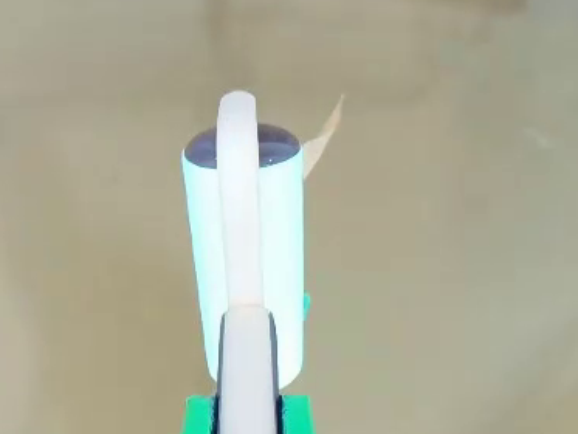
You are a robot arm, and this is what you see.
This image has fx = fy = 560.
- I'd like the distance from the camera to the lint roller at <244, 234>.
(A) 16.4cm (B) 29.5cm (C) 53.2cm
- (A) 16.4cm
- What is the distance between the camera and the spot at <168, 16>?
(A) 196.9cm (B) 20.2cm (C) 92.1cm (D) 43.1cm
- (D) 43.1cm
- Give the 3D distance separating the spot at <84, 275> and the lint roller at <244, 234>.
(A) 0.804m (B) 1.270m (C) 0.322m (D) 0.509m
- (C) 0.322m
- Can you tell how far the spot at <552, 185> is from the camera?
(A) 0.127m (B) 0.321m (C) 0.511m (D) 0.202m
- (C) 0.511m
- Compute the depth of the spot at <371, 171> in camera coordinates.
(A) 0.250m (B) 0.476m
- (B) 0.476m
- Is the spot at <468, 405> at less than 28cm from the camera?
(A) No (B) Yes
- (A) No
